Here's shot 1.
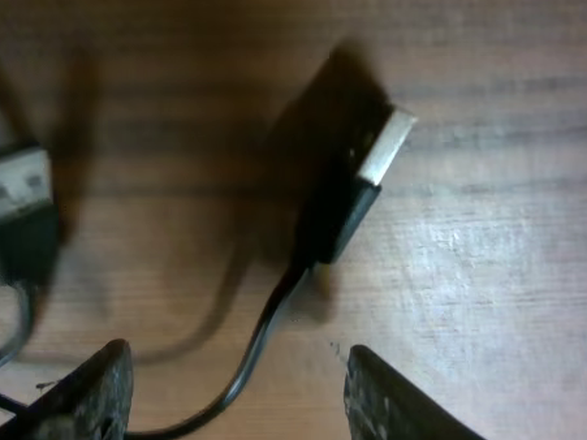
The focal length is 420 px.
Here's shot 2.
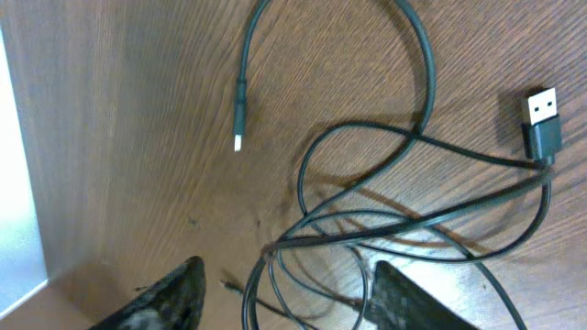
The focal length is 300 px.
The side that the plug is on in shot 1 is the left.
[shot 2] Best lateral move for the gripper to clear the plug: left.
